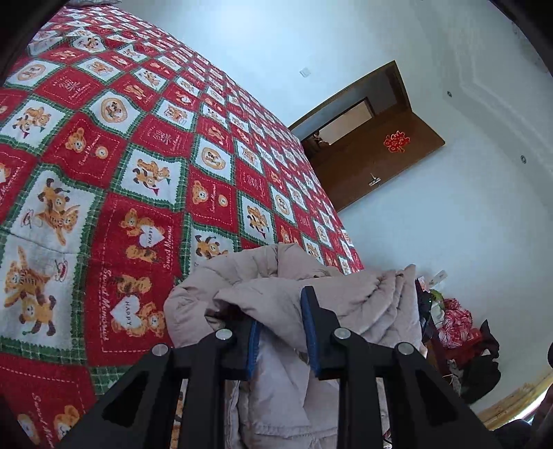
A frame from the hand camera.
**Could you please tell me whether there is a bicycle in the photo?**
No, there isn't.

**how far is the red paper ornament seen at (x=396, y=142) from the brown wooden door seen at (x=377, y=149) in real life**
1.0ft

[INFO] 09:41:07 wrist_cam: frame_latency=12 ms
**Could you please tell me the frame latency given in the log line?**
12 ms

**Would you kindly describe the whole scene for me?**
The photo shows a room at a tilted angle, with a red patterned cover decorated with teddy bears spread across the left side. A pale, greyish-beige quilted item lies in the middle, with dark gripper fingers in front of it. In the background are pale walls and a brown door with a red decoration on it.

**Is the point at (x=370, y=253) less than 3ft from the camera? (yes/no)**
No

